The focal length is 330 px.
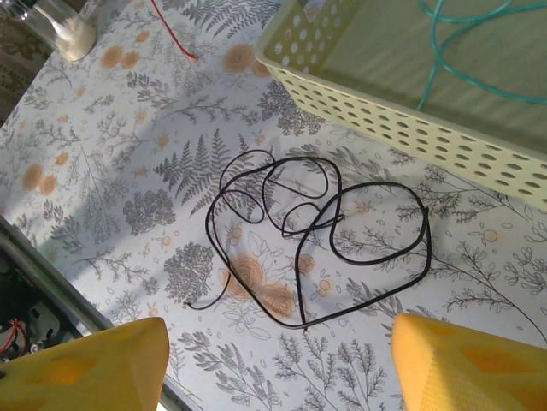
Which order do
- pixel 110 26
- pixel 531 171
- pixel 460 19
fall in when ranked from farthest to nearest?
pixel 110 26 → pixel 460 19 → pixel 531 171

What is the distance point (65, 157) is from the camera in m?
0.446

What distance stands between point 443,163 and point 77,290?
1.289 feet

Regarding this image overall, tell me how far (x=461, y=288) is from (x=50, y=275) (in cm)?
43.0

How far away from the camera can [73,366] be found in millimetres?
71

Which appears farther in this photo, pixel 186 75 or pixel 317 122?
pixel 186 75

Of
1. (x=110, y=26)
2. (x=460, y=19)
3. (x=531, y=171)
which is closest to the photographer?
(x=531, y=171)

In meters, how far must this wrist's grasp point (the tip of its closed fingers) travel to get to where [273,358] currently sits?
0.202

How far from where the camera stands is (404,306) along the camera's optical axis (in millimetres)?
252

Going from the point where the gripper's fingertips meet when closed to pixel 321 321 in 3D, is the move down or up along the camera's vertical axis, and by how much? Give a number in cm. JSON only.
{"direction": "down", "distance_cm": 5.6}

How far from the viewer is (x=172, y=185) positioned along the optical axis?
366 mm

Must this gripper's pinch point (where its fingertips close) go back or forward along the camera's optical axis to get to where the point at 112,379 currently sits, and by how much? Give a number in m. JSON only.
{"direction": "back", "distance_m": 0.029}

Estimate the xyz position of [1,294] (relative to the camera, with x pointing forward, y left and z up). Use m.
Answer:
(0.364, 0.303, -0.099)

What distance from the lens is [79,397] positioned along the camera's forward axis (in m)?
0.056

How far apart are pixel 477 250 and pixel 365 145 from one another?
12.4 cm

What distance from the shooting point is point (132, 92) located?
1.436 ft

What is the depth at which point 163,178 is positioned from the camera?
373 mm

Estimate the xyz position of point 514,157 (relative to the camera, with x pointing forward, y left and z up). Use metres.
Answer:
(0.193, -0.140, 0.028)

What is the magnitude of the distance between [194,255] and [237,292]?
2.38 inches

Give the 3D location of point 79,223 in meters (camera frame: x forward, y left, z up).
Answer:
(0.400, 0.238, -0.022)

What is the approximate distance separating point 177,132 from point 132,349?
34.5 cm

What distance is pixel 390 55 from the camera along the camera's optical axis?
0.315 metres

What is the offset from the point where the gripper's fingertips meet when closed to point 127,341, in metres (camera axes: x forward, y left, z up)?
(-0.018, 0.035, 0.005)

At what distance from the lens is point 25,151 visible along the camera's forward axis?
0.482 meters

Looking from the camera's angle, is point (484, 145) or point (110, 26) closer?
point (484, 145)

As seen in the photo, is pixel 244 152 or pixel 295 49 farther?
pixel 244 152

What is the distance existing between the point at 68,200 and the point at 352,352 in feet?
1.242
